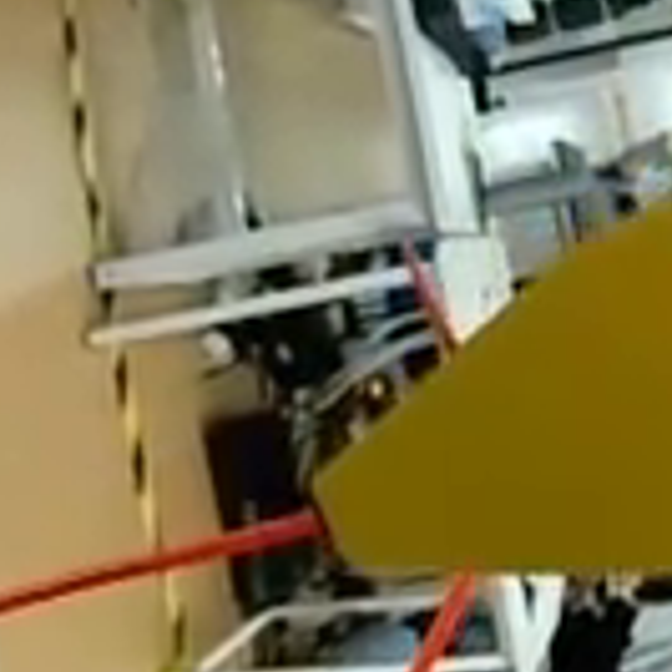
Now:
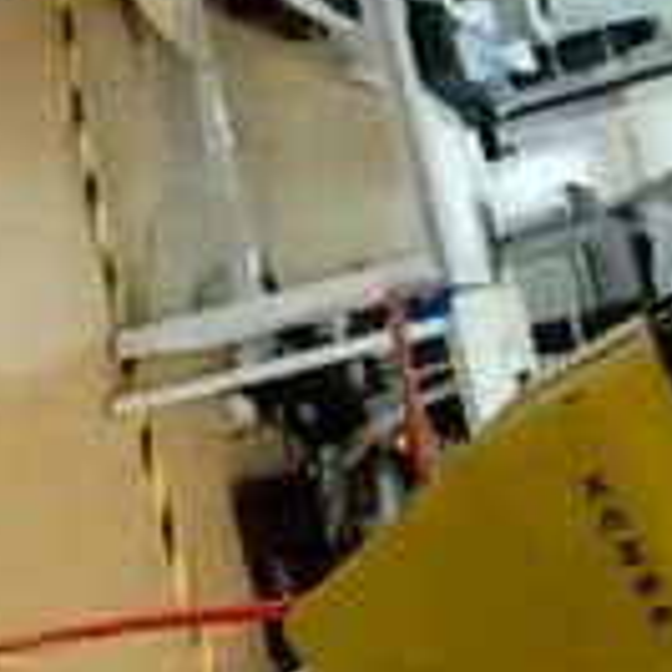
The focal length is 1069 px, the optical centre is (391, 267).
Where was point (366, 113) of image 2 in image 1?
[359, 57]
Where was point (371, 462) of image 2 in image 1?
[344, 406]
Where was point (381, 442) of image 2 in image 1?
[356, 387]
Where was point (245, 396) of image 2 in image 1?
[222, 334]
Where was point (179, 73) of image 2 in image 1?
[172, 10]
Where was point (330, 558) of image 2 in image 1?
[300, 501]
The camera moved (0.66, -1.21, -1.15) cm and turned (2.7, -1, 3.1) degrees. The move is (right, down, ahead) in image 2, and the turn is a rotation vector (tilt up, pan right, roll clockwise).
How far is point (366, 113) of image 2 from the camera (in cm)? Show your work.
Match in image 1: (359, 57)
Lens distortion: small
Without the rotation = (359, 57) rotated by (-2.7, 1, -3.1) degrees = (368, 110)
Disparity in y = 110 − 113 = -3 px, too small to triangulate
Depth by eye ≈ 404.7 cm
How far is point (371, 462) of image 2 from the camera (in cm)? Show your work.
Match in image 1: (344, 406)
Lens distortion: small
Without the rotation = (344, 406) rotated by (-2.7, 1, -3.1) degrees = (371, 459)
Disparity in y = 459 − 462 = -3 px, too small to triangulate
Depth by eye ≈ 297.6 cm
